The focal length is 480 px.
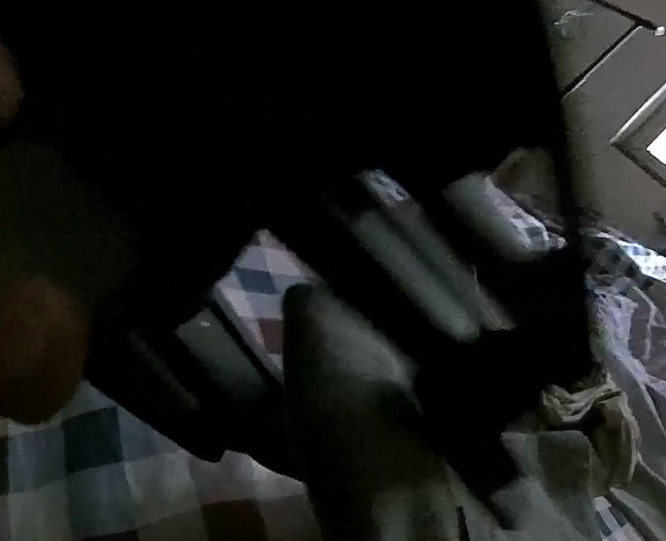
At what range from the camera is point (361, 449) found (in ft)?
0.290

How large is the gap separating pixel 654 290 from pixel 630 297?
0.252 feet

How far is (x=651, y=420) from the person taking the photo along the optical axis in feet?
1.582

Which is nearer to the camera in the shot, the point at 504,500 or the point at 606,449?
the point at 504,500

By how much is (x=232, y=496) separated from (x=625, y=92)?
1795 millimetres

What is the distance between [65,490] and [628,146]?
1.760 metres

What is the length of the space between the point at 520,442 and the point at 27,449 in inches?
11.71

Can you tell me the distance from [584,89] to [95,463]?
182.9 cm

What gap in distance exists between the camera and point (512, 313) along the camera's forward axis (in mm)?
76

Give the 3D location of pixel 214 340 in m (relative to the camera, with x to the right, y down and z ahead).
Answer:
(-0.027, 0.015, 0.108)

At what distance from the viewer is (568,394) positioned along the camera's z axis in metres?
0.345

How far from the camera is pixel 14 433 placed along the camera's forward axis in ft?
0.485

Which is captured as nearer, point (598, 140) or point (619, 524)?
point (619, 524)

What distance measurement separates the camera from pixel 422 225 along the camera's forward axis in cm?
7.7

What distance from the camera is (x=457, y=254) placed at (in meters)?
0.077

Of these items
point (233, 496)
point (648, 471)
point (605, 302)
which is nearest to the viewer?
point (233, 496)

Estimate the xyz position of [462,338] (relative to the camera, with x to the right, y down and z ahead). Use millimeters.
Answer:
(22, 11, 80)

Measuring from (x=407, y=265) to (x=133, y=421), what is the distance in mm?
137

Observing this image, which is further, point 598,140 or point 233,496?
point 598,140

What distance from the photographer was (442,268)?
79mm

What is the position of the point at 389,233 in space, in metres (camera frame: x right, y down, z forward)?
(0.008, -0.006, 0.073)

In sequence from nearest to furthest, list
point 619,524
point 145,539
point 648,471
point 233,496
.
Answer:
point 145,539
point 233,496
point 619,524
point 648,471

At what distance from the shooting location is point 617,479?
341mm
